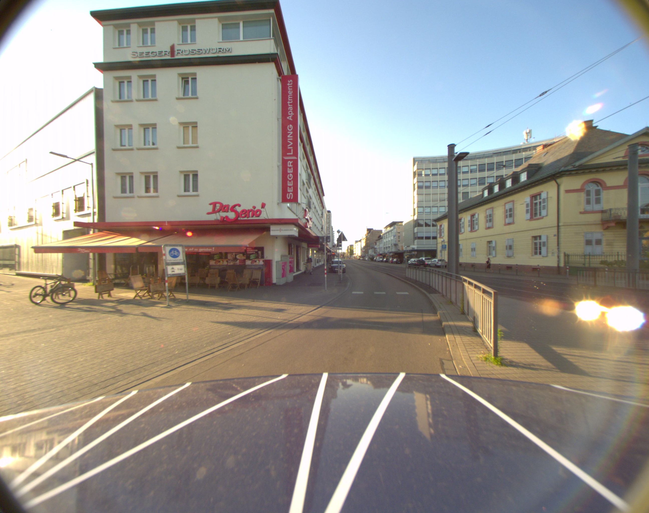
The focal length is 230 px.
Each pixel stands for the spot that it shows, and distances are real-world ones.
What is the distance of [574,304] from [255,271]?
43.2 feet

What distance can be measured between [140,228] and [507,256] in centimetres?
3412

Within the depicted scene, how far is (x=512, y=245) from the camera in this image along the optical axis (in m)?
25.6

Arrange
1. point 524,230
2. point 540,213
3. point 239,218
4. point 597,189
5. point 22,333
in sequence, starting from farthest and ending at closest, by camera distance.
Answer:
point 524,230, point 540,213, point 597,189, point 239,218, point 22,333

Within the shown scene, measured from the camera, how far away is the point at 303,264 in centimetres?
2275

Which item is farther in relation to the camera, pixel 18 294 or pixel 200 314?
pixel 18 294

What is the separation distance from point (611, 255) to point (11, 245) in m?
53.7

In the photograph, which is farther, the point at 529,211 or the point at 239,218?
the point at 529,211

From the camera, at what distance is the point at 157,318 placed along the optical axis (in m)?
6.81

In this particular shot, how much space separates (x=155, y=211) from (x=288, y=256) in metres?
8.24

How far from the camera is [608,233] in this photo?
1875 cm

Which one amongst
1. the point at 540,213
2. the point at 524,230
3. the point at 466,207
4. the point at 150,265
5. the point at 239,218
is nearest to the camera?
the point at 239,218

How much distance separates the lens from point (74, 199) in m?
15.1

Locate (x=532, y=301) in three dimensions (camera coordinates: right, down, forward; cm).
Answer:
(755, 154, 834)

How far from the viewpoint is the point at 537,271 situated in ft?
73.7

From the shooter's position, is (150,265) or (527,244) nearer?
(150,265)

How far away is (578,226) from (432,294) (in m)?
20.0

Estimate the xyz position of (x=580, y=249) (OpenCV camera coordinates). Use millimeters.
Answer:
(21693, -832, 19381)

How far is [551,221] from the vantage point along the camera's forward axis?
824 inches

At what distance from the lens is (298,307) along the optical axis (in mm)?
7977

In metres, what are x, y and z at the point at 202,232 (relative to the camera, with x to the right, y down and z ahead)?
(-6.94, -1.49, 12.80)

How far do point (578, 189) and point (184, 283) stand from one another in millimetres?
31228

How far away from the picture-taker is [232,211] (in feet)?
36.9
